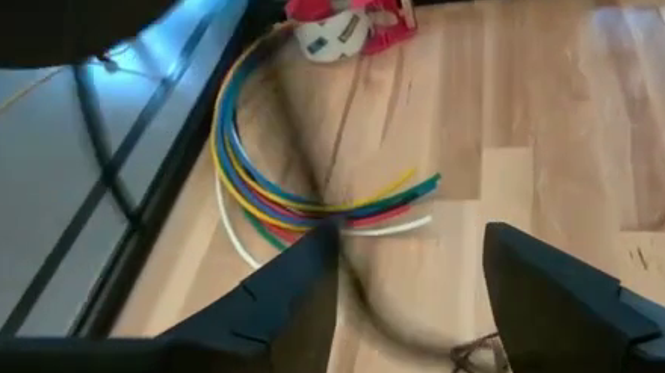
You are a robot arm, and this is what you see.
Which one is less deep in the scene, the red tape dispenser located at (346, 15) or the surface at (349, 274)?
The surface at (349, 274)
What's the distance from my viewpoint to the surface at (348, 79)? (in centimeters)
49.9 centimeters
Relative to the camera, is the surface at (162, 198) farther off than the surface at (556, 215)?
Yes
